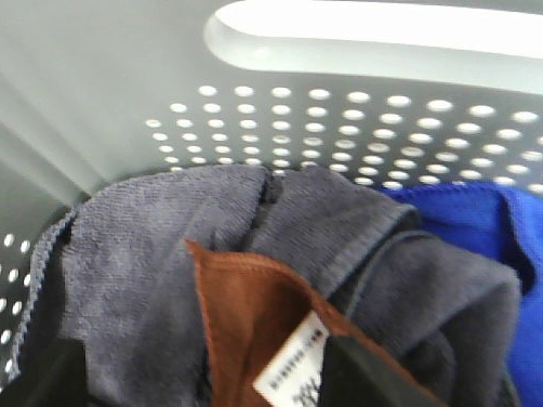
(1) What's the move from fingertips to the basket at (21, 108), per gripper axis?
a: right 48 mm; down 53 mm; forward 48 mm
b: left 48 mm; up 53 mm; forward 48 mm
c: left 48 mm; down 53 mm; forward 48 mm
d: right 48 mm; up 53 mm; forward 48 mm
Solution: b
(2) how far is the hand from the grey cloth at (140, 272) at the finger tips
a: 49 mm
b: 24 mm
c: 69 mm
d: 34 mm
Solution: c
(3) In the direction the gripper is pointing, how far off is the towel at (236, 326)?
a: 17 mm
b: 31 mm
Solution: b
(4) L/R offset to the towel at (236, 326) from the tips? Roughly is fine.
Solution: Right 10 mm
